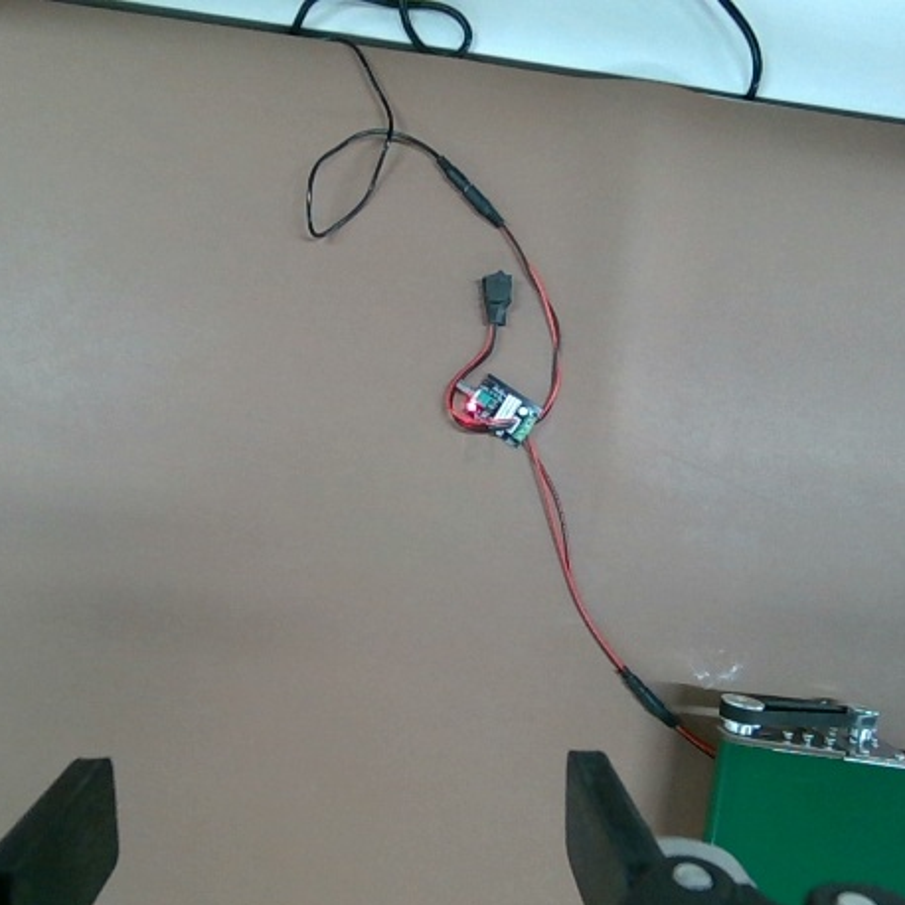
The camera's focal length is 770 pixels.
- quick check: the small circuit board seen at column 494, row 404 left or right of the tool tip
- The answer is right.
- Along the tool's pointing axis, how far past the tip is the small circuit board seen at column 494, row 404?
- Approx. 16.2 in.
